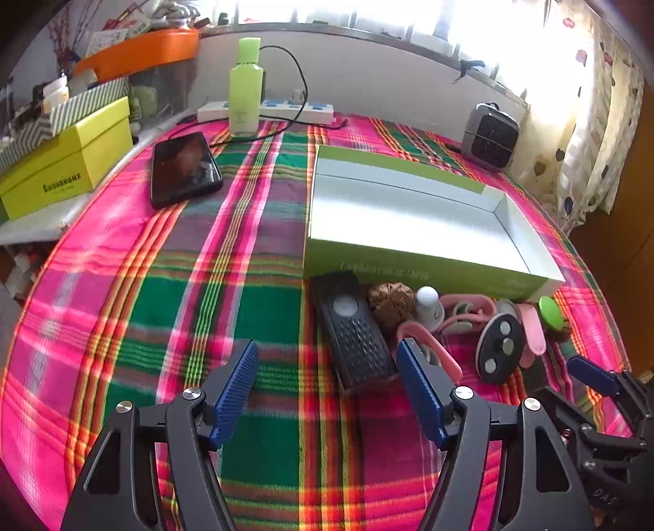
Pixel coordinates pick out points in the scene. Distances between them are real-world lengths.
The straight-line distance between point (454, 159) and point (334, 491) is 507 mm.
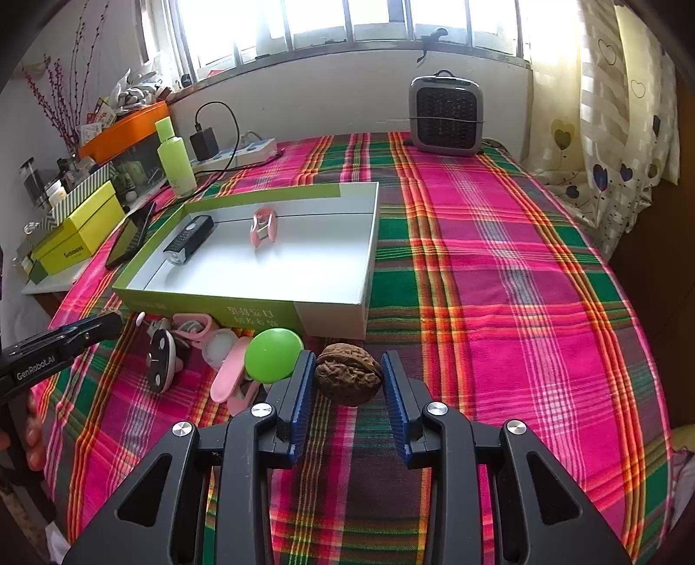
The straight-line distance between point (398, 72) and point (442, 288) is 554 mm.
